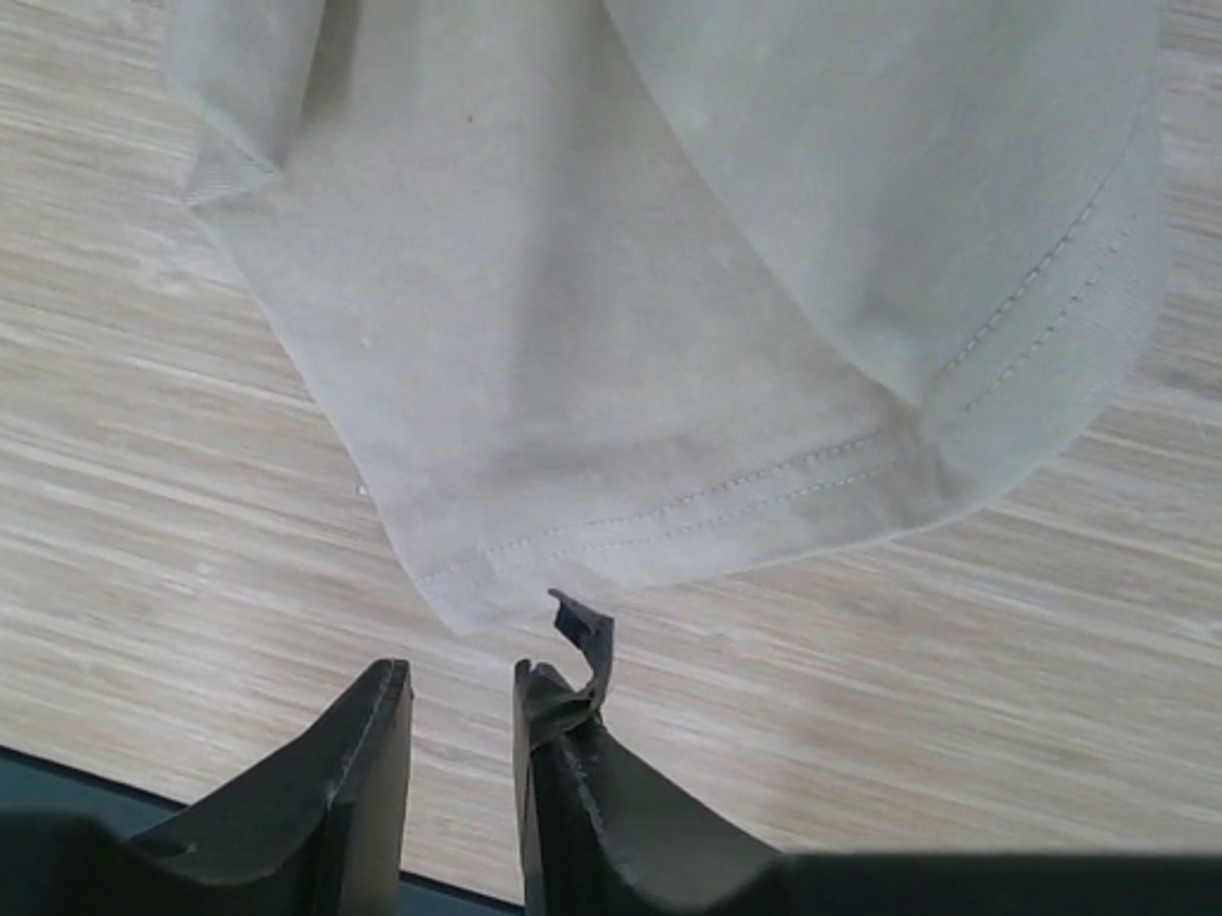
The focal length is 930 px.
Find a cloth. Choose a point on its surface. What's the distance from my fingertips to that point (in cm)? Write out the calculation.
Where the fingertips would meet: pixel (458, 680), depth ≈ 14.9 cm
Cloth: pixel (648, 290), depth ≈ 18.4 cm
Ahead = object depth - fingertip depth = 18.4 - 14.9 = 3.5 cm
Right of the fingertips ≈ 3.7 cm
Down from the fingertips ≈ -7.3 cm
Total distance = √(ahead² + right² + down²) = √(3.5² + 3.7² + (-7.3)²) = 8.9 cm
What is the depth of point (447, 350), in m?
0.201
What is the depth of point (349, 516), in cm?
23.3
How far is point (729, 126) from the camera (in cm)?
16.4
